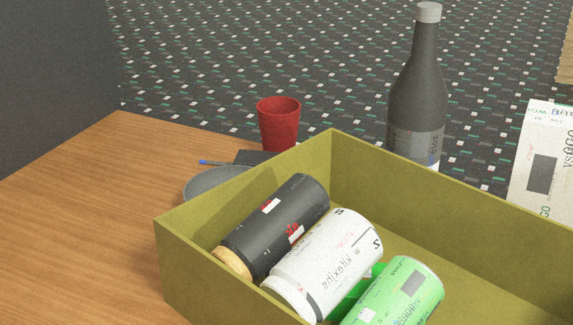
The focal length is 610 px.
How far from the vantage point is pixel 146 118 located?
1139 mm

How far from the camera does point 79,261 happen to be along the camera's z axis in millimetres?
785

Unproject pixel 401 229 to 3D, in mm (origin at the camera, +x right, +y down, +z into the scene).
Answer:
(155, 91, 817)

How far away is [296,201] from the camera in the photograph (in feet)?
2.254

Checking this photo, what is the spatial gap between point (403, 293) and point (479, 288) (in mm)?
184

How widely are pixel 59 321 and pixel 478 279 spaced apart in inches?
19.70

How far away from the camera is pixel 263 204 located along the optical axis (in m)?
0.695

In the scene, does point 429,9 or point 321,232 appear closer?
point 321,232

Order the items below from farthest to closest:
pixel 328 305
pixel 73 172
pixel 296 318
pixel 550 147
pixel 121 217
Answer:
pixel 73 172 > pixel 121 217 > pixel 550 147 > pixel 328 305 > pixel 296 318

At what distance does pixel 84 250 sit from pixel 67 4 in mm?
432

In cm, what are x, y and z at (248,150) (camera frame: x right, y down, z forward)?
(-5.9, -1.8, 94.2)

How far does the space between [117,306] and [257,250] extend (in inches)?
7.56

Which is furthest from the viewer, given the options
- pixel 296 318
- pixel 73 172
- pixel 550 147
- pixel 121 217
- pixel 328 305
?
pixel 73 172

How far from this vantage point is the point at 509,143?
8.813ft

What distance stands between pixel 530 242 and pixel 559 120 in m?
0.169

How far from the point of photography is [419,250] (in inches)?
31.37

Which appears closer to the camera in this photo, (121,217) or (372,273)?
(372,273)

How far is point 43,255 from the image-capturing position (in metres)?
0.794

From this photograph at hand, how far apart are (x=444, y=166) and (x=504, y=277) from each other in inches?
72.58

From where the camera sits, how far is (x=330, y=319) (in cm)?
68.7

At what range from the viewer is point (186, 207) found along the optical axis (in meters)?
0.684

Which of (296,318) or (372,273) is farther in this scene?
(372,273)

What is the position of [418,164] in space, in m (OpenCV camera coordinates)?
(0.165, 0.002, 0.759)
